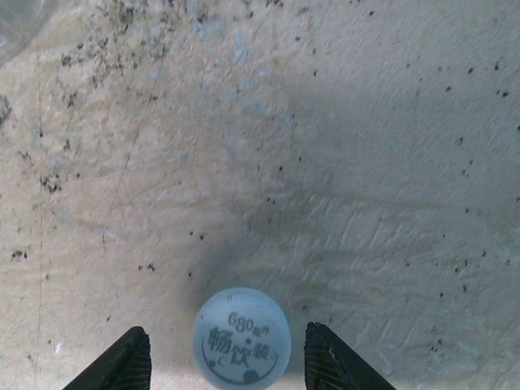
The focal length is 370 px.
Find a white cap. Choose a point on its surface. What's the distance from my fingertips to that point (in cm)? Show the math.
Where the fingertips would meet: at (228, 344), depth ≈ 9.6 cm
White cap: at (242, 334), depth ≈ 10.4 cm
Ahead = object depth − fingertip depth = 10.4 − 9.6 = 0.8 cm
Right of the fingertips ≈ 0.4 cm
Down from the fingertips ≈ 0.0 cm
Straight-line distance = √(ahead² + right² + down²) = √(0.8² + 0.4² + 0.0²) = 0.9 cm
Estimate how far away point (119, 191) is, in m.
0.119
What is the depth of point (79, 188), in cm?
12.0
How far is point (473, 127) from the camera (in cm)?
11.3
